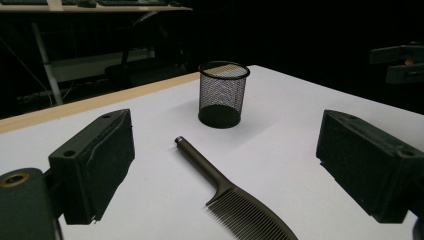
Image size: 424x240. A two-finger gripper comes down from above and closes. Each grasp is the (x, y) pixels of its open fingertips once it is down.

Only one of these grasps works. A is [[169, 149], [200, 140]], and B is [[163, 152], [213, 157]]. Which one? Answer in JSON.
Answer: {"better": "B", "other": "off_balance"}

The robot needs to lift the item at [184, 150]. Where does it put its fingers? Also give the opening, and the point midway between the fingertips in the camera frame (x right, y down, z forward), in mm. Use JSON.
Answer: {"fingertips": [[197, 179], [219, 166]], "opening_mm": 39, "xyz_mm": [-5, 70, 289]}

